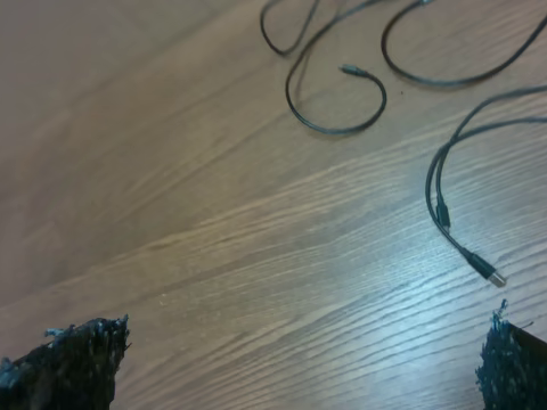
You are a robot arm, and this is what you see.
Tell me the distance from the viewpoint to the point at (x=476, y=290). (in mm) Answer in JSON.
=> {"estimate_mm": 349}
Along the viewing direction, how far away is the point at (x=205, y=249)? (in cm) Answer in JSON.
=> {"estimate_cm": 52.1}
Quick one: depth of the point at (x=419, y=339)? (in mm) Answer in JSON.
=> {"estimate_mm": 362}
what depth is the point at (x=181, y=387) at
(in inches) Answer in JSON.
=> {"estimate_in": 18.7}
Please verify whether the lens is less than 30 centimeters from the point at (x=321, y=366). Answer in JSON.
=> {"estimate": false}
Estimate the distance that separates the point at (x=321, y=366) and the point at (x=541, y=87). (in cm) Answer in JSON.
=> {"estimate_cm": 38.6}
